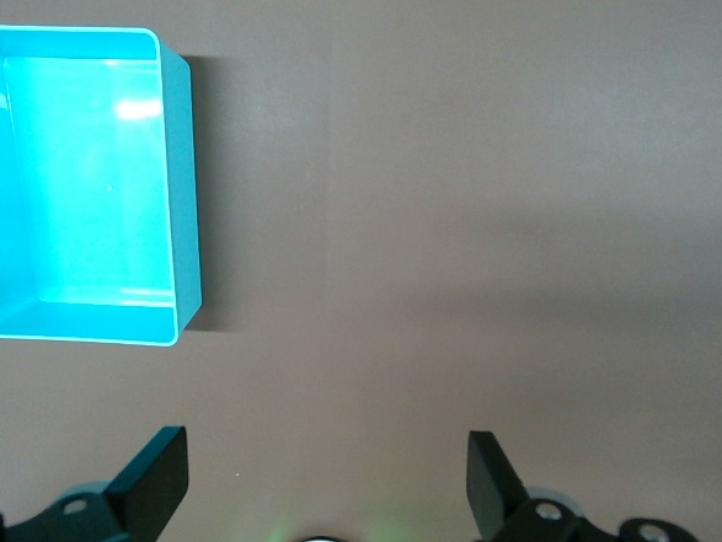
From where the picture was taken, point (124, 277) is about sixty-one centimetres away.
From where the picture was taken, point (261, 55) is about fifty-five centimetres away.
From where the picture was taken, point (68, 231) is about sixty centimetres away.
